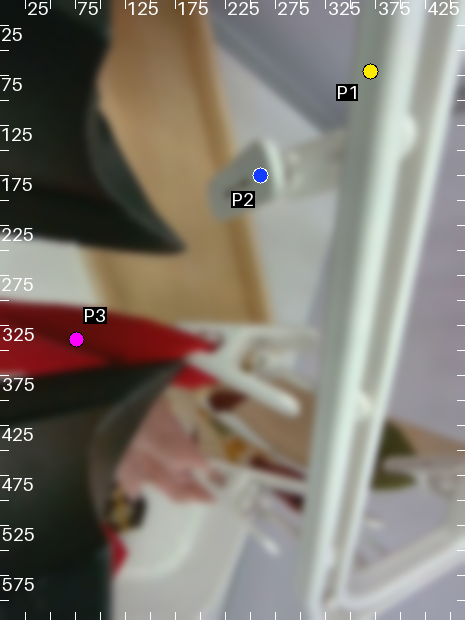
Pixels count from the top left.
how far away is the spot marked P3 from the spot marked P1 Around 11.6 cm.
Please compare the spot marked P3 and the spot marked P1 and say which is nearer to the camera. Closer: the spot marked P1
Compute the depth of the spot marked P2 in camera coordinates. The camera is 10.9 cm from the spot marked P2.
